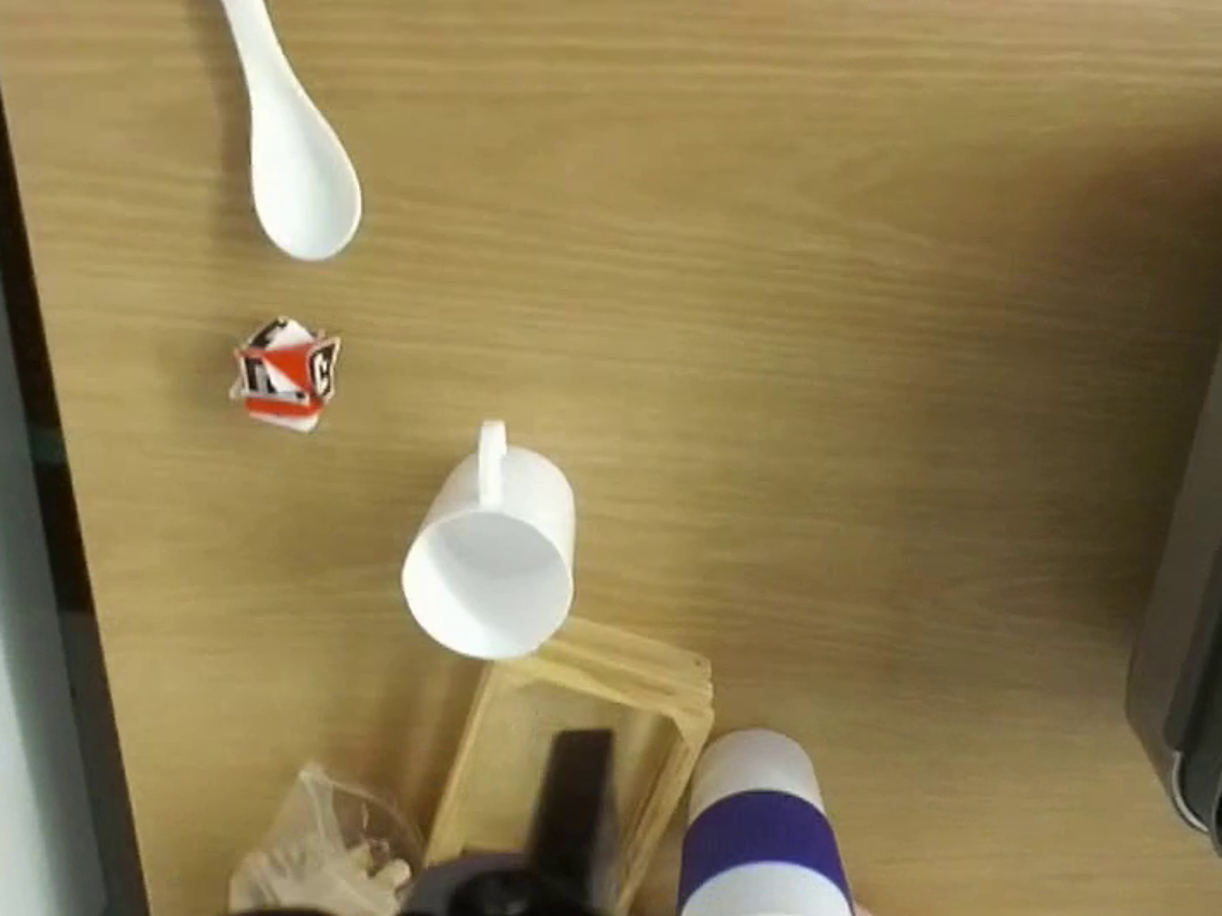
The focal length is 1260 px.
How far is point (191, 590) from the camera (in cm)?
63.2
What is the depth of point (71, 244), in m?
0.544
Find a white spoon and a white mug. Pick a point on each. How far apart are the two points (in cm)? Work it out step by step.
White spoon: at (306, 186), depth ≈ 52.7 cm
White mug: at (490, 564), depth ≈ 54.7 cm
Gap in the image plane ≈ 17.3 cm
Depth gap = 54.7 - 52.7 = 2.0 cm
Total distance = √(gap in the image plane² + depth gap²) = √(17.3² + 2.0²) = 17.4 cm
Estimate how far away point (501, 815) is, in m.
0.693
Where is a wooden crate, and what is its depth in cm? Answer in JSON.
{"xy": [612, 681], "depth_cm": 60.1}
